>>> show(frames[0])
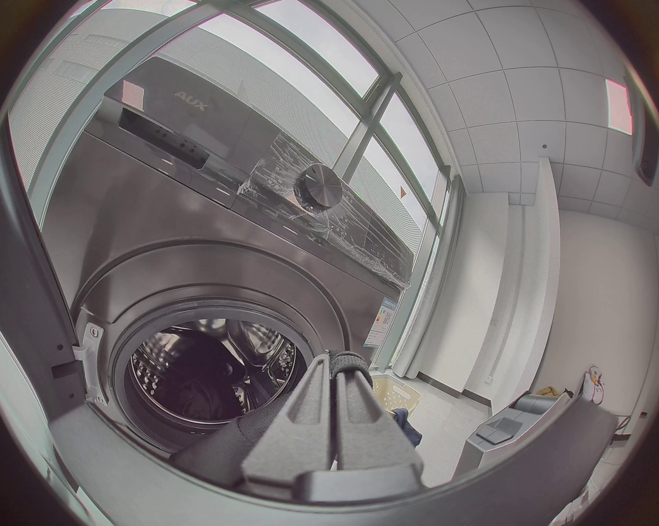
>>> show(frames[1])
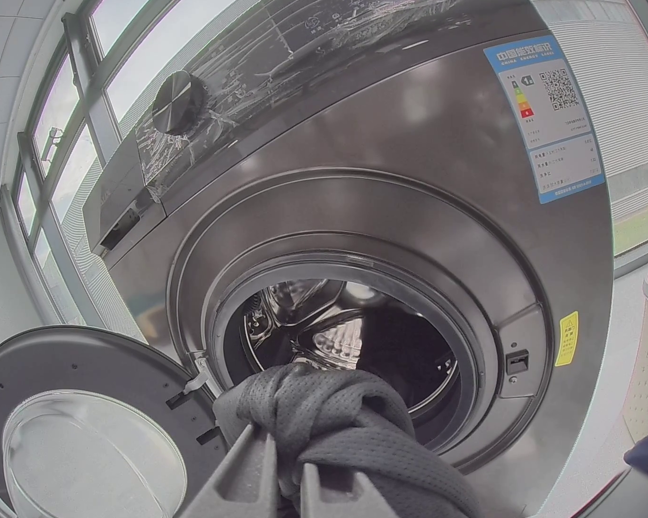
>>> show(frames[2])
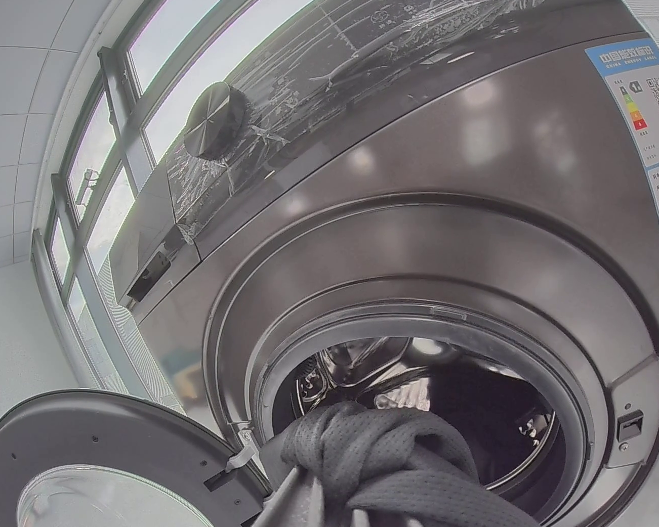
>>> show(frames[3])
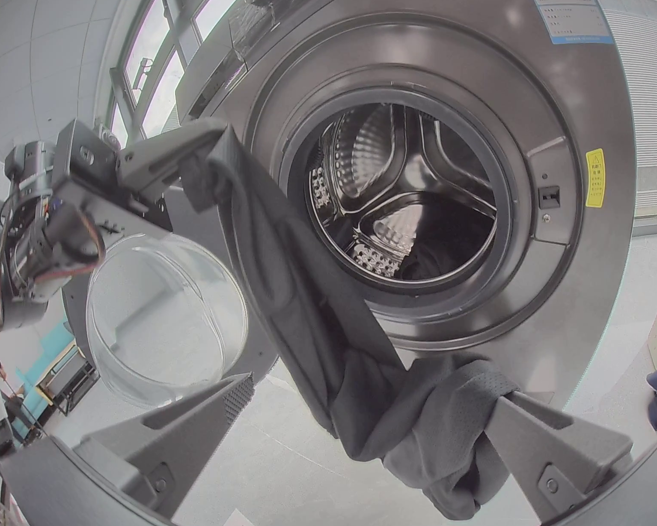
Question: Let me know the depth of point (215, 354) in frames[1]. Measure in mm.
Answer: around 290 millimetres

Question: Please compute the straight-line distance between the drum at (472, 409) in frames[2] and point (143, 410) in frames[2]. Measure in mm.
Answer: around 528 millimetres

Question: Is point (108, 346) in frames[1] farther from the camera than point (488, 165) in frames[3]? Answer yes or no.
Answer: yes

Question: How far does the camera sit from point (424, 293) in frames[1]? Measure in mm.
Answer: around 194 millimetres

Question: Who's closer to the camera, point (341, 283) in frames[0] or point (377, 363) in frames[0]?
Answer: point (341, 283) in frames[0]

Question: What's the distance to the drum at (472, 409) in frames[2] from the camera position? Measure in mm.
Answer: around 405 millimetres

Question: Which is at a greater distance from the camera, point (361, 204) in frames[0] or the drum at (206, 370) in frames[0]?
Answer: the drum at (206, 370) in frames[0]

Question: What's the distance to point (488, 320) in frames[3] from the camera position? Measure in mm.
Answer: around 253 millimetres

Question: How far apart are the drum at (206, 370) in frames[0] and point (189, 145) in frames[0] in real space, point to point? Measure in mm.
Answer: around 543 millimetres

